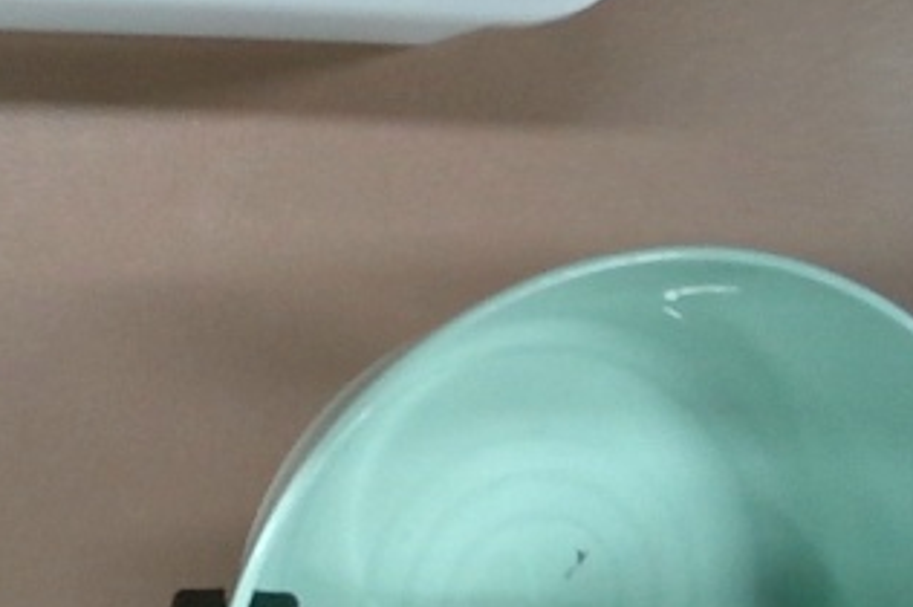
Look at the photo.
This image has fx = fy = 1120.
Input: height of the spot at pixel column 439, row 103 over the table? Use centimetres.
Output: 0.0
